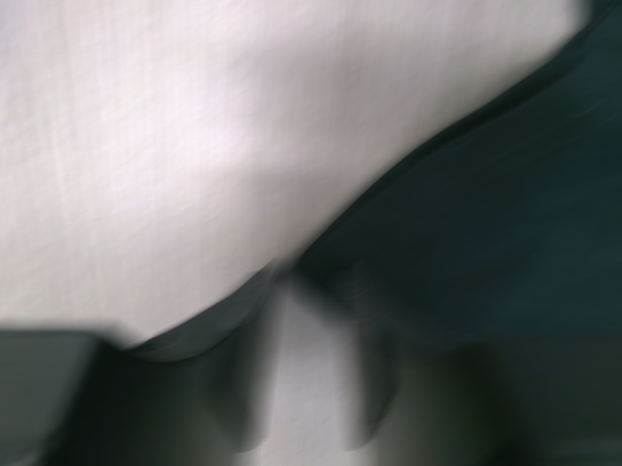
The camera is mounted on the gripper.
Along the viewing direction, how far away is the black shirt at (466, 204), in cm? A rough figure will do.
The distance from the camera to the black shirt at (466, 204) comes out to 15 cm.
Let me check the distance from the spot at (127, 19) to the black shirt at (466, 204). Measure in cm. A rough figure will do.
Taking depth into account, the spot at (127, 19) and the black shirt at (466, 204) are 13 cm apart.
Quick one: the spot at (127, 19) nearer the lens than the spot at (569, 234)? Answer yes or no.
Yes.
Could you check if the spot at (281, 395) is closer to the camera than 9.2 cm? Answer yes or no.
No.
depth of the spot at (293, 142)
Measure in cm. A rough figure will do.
The depth of the spot at (293, 142) is 14 cm.
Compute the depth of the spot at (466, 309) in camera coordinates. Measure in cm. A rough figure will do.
Relative to the camera, the spot at (466, 309) sits at a depth of 16 cm.
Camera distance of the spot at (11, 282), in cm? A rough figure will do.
From the lens, the spot at (11, 282) is about 14 cm away.
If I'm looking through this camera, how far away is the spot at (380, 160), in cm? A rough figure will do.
Measured from the camera, the spot at (380, 160) is 14 cm away.
